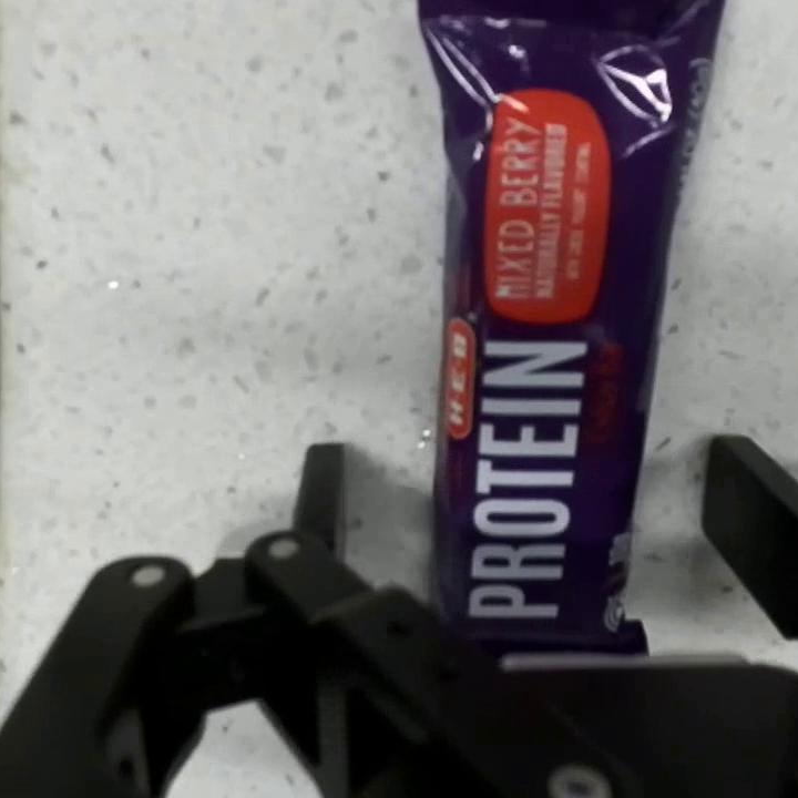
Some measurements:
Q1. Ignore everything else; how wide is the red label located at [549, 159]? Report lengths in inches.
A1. 0.7 in

